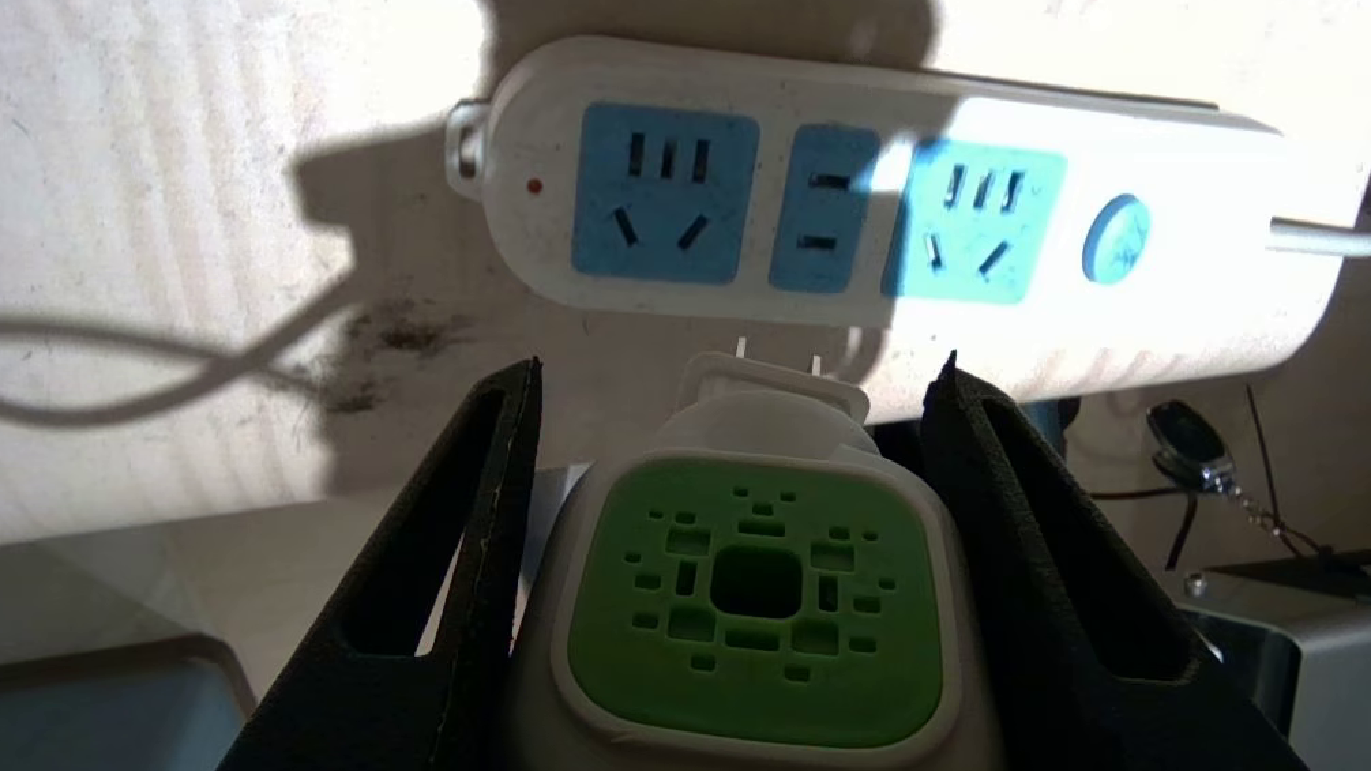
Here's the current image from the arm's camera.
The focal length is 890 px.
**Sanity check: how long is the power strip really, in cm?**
18.4 centimeters

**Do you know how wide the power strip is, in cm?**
5.3 centimeters

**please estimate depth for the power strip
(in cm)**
18.0 centimeters

